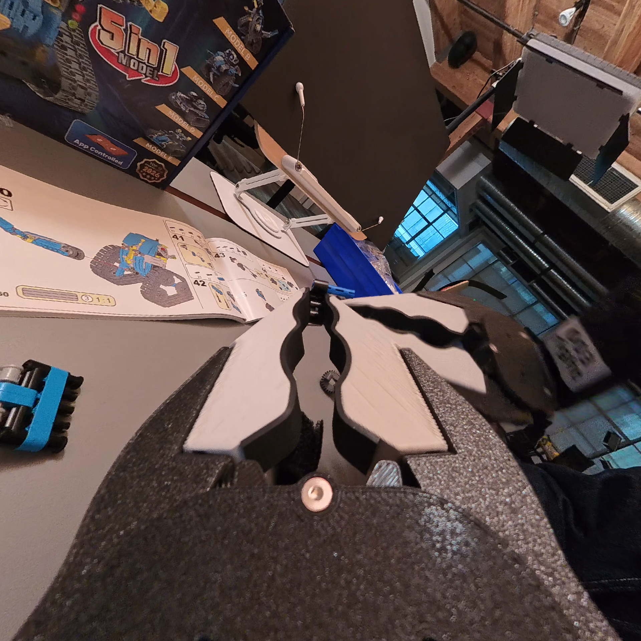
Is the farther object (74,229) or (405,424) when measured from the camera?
(74,229)

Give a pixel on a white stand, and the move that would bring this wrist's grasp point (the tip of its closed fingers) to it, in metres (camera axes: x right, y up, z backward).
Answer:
(263, 215), offset (-0.118, 0.205, -0.407)

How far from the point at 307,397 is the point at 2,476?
0.731 ft

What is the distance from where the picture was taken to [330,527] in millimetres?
47

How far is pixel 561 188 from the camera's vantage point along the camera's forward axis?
3.01 meters

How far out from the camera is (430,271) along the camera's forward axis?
338.1 centimetres

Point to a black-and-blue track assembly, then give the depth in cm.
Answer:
[38,406], 11.9 cm

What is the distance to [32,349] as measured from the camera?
0.14m

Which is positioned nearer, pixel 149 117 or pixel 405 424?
pixel 405 424

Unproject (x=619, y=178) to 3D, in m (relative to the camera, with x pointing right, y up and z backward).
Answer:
(2.913, 1.386, -2.624)

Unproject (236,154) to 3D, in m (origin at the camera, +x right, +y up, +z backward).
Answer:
(-0.972, 1.933, -3.124)

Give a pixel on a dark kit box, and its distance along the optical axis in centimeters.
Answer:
[139,79], 23.5 centimeters

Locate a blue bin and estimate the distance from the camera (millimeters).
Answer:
(354,263), 668 millimeters

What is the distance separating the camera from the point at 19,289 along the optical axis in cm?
15.1

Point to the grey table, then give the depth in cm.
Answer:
(121, 364), 16.9 cm

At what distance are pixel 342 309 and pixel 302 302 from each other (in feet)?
0.06

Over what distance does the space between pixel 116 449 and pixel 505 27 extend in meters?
4.12

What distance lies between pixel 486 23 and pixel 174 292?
5392 millimetres

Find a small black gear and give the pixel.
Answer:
[329, 380]

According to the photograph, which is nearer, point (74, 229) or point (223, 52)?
point (74, 229)

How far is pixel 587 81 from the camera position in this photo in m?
0.56

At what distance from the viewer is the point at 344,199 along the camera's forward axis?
0.49 m

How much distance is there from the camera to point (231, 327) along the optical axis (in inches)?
10.74
